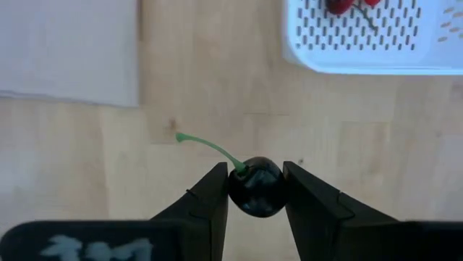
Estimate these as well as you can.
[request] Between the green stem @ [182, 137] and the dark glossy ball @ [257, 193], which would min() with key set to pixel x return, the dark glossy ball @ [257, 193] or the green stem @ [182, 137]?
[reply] The green stem.
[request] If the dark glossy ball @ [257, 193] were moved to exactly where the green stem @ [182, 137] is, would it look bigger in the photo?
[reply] No.
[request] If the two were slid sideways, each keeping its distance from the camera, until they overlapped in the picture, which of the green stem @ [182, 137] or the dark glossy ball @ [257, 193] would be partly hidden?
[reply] The green stem.
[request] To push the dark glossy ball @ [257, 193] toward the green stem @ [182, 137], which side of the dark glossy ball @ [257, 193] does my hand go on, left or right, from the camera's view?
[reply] Right.
